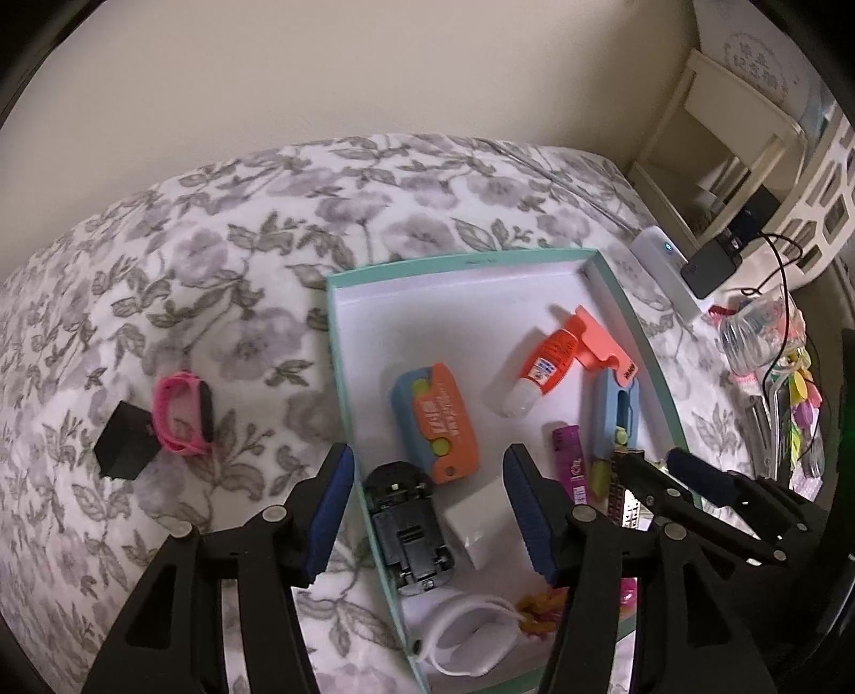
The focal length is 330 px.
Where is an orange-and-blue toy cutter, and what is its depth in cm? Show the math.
Position in the image: (436, 421)
Opposite edges: (415, 370), (453, 481)
Apparent size = √((453 − 415)² + (481 − 370)²) = 117 px
True size ≈ 6.9 cm
Depth = focal length × true size / apparent size = 330 × 6.9 / 117 = 19.5 cm
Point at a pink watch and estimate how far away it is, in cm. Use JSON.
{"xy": [184, 419], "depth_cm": 18.9}
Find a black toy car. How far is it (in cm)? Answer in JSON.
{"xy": [408, 534], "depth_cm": 15.5}
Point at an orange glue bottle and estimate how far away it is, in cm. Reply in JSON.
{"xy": [540, 368], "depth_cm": 20.8}
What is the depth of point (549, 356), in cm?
21.2
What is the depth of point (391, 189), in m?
0.295
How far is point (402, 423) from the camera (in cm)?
18.9
